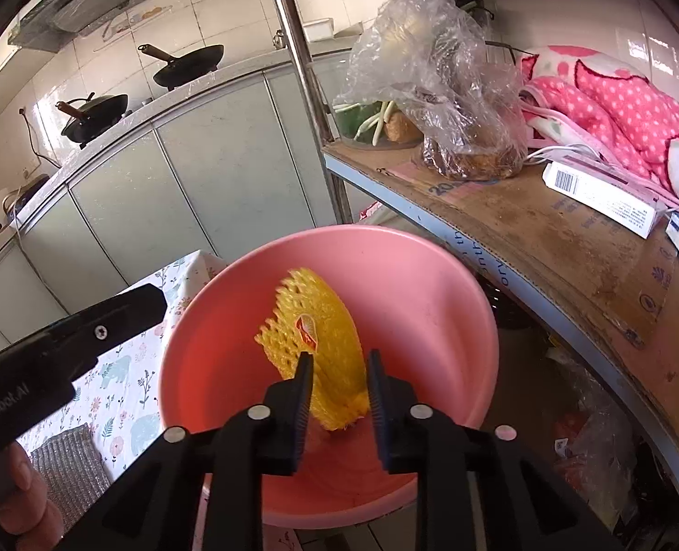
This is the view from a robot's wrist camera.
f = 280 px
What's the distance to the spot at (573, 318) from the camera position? 13.3 cm.
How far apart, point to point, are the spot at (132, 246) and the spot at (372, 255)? 99.8 cm.
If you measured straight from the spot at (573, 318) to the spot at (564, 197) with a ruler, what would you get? 13.7 cm.
